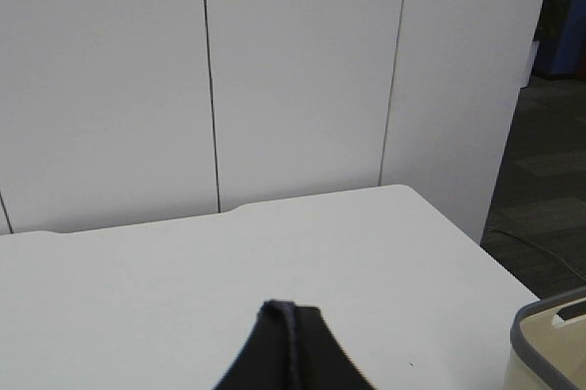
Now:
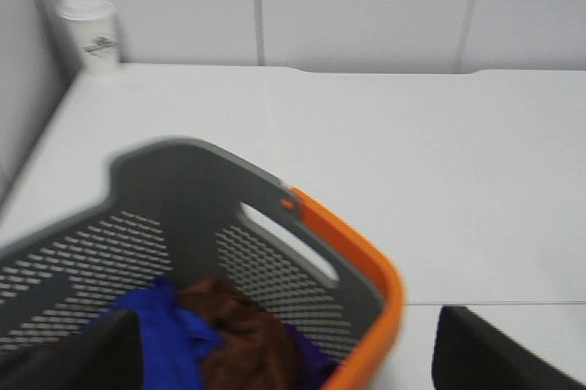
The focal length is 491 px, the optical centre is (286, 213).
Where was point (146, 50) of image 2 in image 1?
out of view
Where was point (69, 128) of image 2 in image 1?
out of view
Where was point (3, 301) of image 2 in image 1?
out of view
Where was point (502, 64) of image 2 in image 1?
[261, 196]
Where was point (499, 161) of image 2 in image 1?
[234, 309]
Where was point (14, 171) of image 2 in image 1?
out of view
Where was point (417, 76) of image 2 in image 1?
[176, 222]
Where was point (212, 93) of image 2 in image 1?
out of view
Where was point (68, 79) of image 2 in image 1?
out of view
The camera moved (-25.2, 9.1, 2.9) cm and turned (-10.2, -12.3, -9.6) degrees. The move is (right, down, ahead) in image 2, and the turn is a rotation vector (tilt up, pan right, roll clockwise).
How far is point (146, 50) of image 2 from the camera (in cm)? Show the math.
Same point in image 1: out of view, so can't triangulate
Depth: about 99.9 cm
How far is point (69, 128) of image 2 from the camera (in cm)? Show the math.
Same point in image 1: out of view, so can't triangulate
Depth: about 81.2 cm
